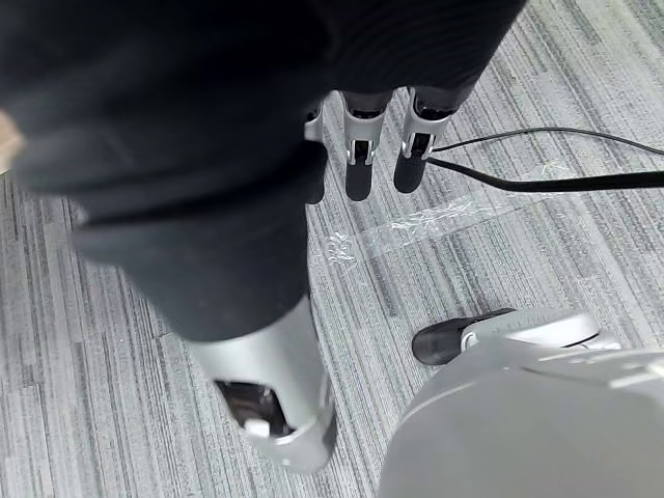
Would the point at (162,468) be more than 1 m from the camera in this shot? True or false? false
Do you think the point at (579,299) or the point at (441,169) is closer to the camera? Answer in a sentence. Depth-wise, of the point at (579,299) and the point at (441,169), the nearer is the point at (579,299).
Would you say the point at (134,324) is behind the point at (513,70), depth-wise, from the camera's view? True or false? true
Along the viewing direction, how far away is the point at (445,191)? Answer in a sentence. The point at (445,191) is at a depth of 0.571 m.
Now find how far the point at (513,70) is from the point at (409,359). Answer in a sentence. The straight-line distance between the point at (409,359) and the point at (513,70) is 0.558 m.
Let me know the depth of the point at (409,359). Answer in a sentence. The estimated depth of the point at (409,359) from the camera is 0.544 m.
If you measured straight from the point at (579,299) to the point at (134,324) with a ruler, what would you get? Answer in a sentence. The distance separating the point at (579,299) and the point at (134,324) is roughly 0.875 m.
